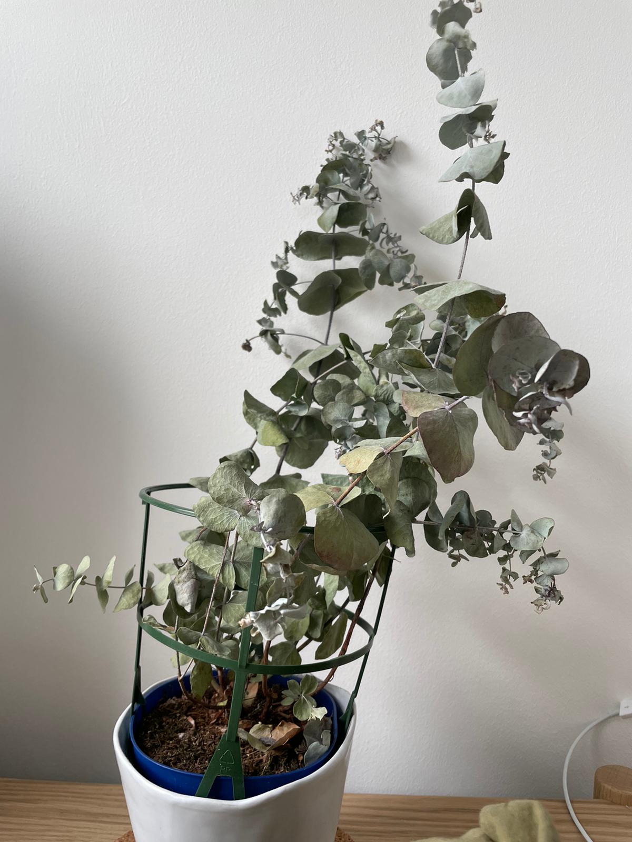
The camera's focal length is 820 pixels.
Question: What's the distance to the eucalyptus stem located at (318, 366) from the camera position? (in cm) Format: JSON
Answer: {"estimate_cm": 69.4}

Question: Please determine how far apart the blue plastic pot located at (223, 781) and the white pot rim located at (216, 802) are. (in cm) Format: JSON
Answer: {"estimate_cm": 1.4}

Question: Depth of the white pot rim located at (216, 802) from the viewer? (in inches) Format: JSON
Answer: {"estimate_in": 21.1}

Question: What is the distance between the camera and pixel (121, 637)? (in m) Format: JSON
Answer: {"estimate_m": 0.808}

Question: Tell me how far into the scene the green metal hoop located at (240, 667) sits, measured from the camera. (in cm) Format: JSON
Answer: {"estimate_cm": 52.2}

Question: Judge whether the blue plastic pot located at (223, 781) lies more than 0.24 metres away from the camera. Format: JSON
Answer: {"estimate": true}

